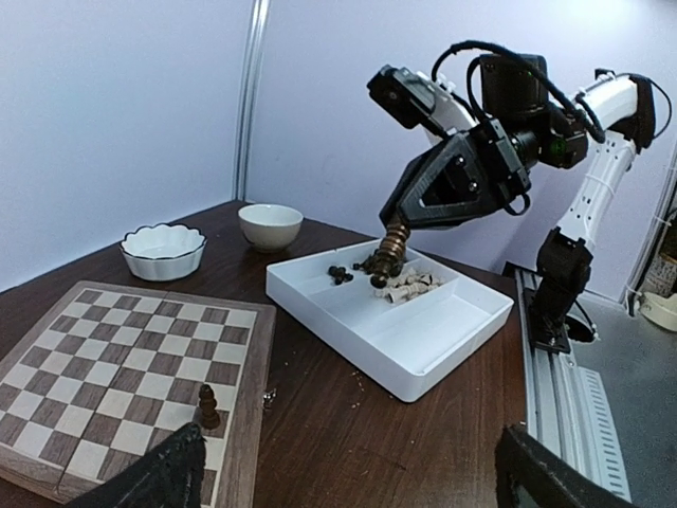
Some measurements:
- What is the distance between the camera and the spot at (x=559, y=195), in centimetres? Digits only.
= 66.4
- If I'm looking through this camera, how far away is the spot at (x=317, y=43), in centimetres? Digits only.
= 73.3
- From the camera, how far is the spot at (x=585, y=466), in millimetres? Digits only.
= 272
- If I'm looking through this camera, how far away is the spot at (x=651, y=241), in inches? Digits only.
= 22.7
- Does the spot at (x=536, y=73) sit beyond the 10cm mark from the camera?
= yes
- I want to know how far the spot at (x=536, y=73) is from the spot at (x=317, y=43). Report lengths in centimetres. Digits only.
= 63.7
